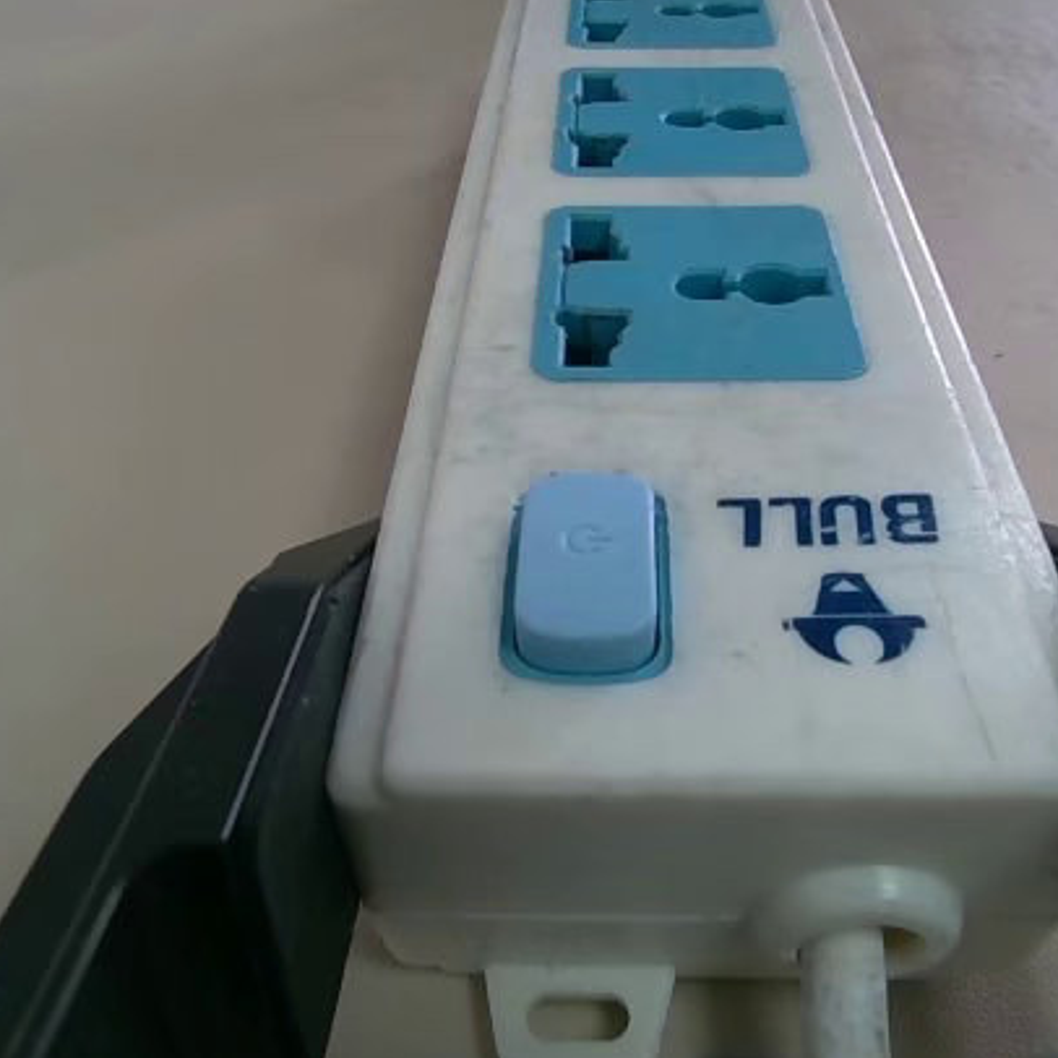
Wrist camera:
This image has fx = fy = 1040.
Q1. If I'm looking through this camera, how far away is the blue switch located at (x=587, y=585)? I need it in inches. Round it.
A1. 3 in.

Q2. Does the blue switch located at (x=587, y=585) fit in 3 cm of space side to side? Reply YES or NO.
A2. YES.

